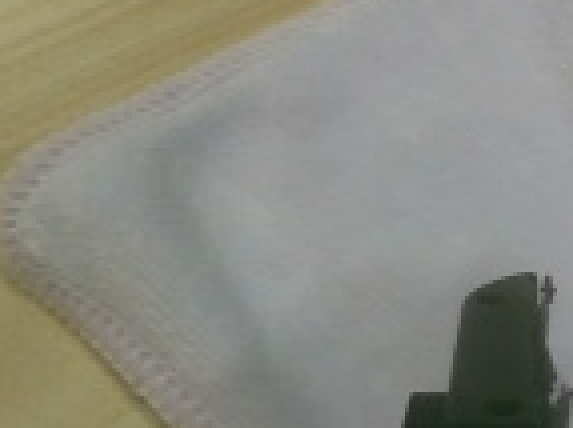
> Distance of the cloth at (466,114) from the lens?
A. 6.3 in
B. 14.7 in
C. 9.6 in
A
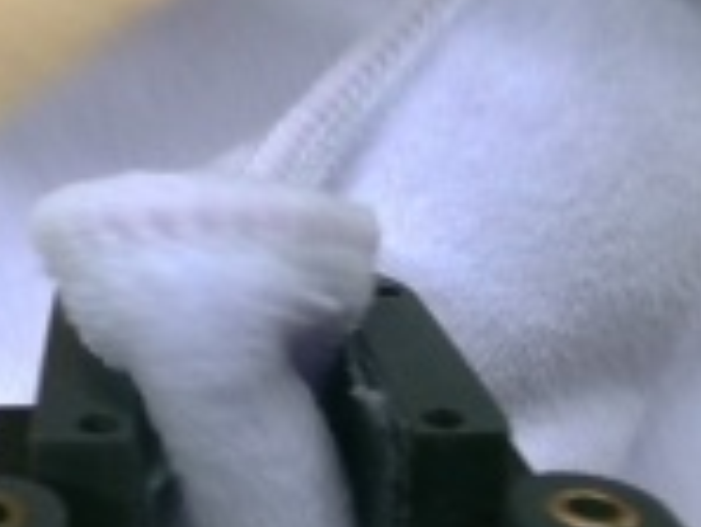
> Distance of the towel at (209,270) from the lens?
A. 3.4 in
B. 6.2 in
A
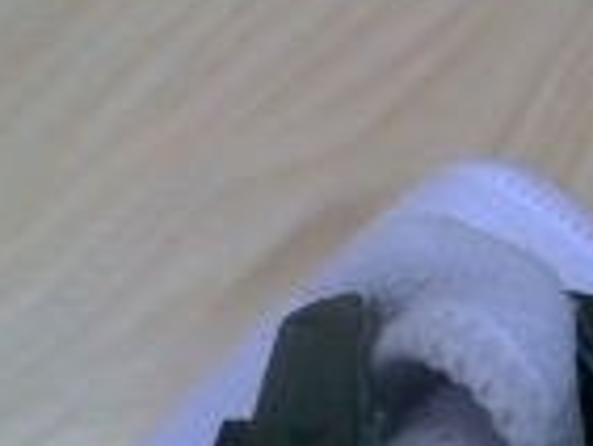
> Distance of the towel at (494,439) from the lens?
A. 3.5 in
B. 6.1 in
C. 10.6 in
A
